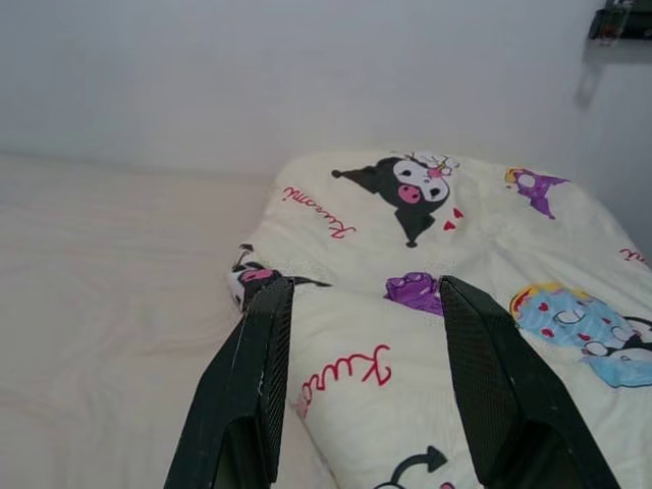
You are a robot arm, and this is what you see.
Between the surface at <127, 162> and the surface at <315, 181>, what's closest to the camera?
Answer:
surface at <315, 181>
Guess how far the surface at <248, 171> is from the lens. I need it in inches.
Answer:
37.5
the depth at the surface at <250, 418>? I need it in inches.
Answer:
2.6
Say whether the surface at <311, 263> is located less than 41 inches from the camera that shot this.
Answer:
Yes.
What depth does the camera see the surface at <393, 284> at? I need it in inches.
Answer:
22.6
